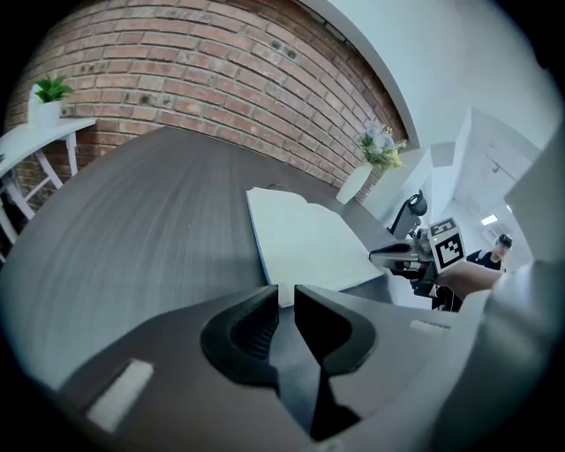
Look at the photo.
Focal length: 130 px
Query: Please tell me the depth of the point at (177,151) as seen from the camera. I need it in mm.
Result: 240 millimeters
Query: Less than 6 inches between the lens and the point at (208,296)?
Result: Yes
